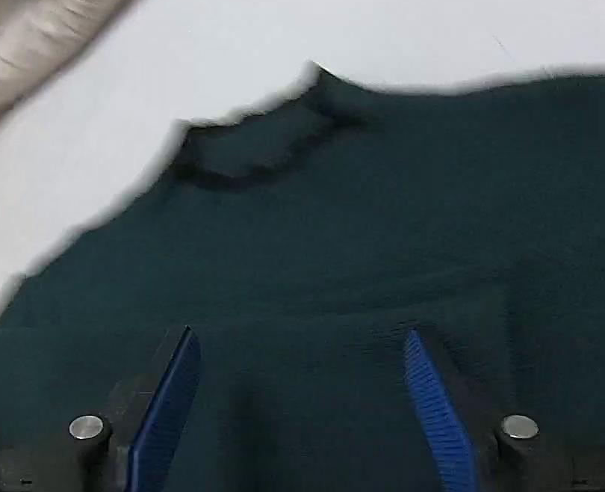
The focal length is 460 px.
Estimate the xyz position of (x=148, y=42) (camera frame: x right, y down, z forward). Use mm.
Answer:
(-162, -210, 427)

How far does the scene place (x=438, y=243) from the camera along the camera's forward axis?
15.1 cm

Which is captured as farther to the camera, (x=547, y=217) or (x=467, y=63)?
(x=467, y=63)

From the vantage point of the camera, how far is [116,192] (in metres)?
0.312

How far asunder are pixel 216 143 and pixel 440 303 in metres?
0.150

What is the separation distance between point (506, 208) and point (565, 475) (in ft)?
0.327

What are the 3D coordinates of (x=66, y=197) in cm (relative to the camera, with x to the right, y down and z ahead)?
(-20.2, -3.9, 35.6)

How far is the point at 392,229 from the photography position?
0.162 m

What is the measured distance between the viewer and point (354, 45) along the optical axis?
0.808 feet

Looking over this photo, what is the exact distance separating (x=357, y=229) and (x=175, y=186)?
0.380 feet

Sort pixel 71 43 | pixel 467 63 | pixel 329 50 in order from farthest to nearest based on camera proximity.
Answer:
1. pixel 71 43
2. pixel 329 50
3. pixel 467 63

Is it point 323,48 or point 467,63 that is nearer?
point 467,63

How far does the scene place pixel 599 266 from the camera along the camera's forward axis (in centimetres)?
11.7

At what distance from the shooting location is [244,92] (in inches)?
11.06

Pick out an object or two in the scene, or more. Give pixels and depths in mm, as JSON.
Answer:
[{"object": "sweater", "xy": [574, 277], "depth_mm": 121}]

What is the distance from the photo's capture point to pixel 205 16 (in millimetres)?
384

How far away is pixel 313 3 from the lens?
293 millimetres

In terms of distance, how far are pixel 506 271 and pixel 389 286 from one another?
0.130ft
